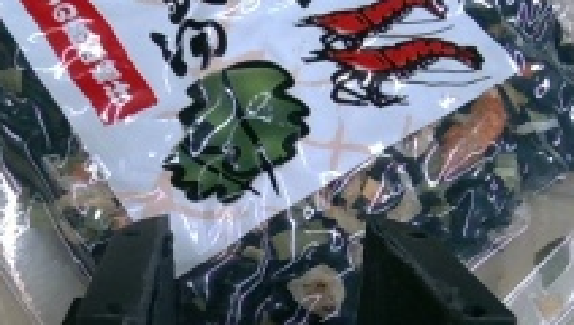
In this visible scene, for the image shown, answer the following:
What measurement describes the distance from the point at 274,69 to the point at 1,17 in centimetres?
6.0

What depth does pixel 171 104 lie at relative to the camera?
12.4 cm

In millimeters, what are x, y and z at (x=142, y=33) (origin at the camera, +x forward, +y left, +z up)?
(129, 32, 28)

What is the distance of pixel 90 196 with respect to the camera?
112 millimetres

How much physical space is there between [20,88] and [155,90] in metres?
0.028

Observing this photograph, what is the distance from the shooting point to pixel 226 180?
119 mm

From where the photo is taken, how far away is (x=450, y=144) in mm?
138

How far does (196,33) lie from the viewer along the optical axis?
5.21 inches

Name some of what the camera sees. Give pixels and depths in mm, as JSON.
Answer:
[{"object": "bag", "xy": [253, 66], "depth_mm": 132}]

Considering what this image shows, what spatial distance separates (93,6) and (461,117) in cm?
8.6

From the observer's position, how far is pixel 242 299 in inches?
4.27

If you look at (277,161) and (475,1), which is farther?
(475,1)

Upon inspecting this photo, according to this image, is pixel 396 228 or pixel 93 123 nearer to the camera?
pixel 396 228

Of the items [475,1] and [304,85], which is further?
[475,1]

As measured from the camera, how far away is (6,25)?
4.87 inches

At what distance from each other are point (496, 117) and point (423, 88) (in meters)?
0.019

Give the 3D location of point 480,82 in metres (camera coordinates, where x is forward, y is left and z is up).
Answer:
(0.147, -0.045, 0.018)

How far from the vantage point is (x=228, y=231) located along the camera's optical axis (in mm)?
115
